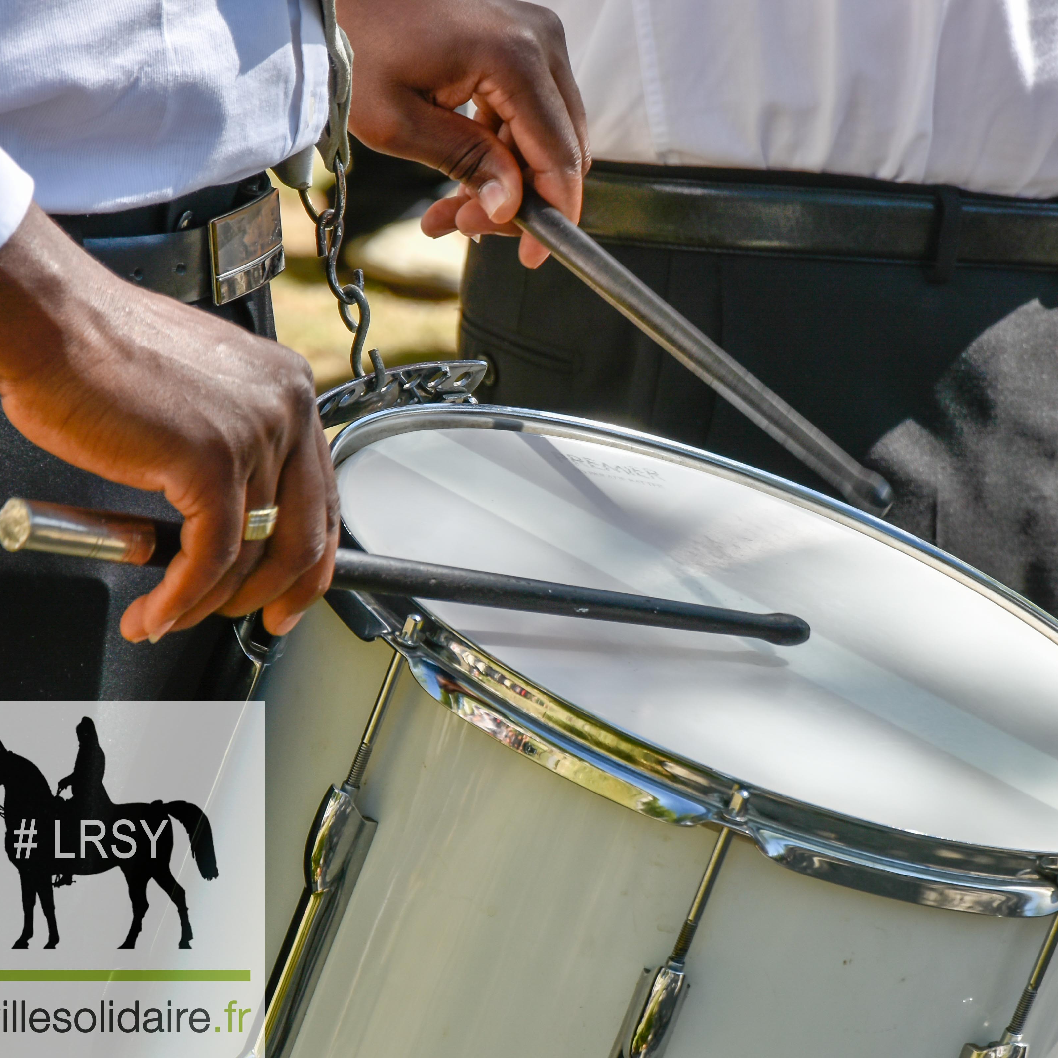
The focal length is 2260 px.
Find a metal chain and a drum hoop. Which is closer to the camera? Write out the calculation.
Metal chain: at (345, 289), depth ~ 102.6 cm
Drum hoop: at (777, 811), depth ~ 85.3 cm
Comparison: 85.3 < 102.6
Closer to the camera: drum hoop
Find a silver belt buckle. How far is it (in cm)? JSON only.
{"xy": [246, 248], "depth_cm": 93.1}
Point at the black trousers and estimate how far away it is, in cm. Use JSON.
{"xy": [889, 392], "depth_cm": 117.8}
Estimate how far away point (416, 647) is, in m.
0.863
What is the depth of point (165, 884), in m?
0.905
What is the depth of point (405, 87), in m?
1.101
